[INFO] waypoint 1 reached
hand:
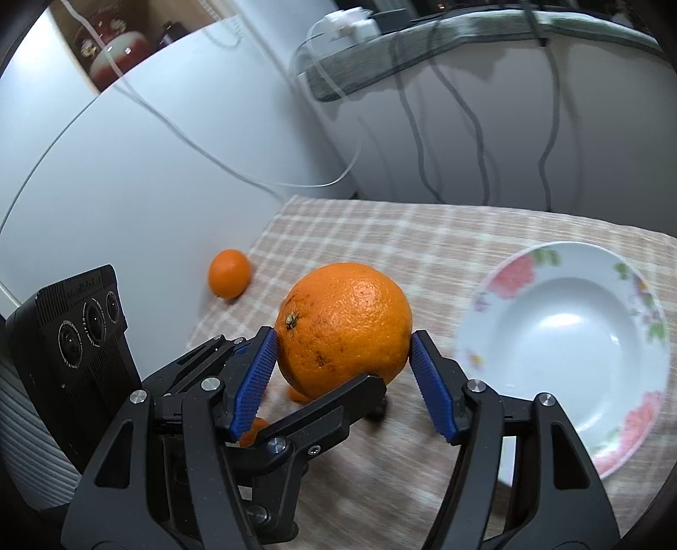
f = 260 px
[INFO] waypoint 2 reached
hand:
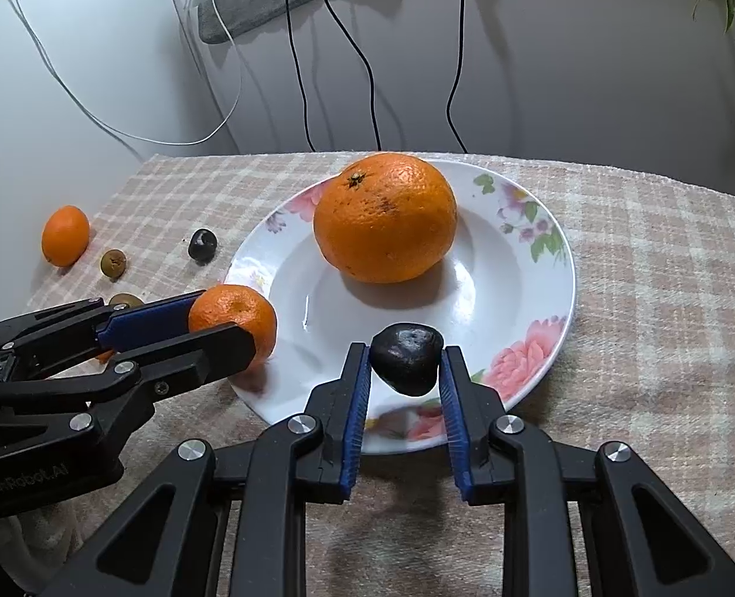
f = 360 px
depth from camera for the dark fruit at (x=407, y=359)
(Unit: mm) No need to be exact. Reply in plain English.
The dark fruit at (x=407, y=359) sits about 113 mm away.
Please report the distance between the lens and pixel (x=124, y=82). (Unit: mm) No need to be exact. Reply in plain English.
I'd estimate 371 mm.
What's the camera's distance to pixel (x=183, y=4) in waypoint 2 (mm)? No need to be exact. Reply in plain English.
385 mm.
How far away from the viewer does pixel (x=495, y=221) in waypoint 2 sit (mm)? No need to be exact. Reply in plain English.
The camera is 184 mm from pixel (x=495, y=221) in waypoint 2.
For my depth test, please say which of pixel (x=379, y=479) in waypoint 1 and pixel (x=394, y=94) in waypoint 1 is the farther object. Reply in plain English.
Pixel (x=394, y=94) in waypoint 1 is further.
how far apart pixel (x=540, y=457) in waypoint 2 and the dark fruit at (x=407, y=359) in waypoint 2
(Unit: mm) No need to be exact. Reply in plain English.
It's about 55 mm.
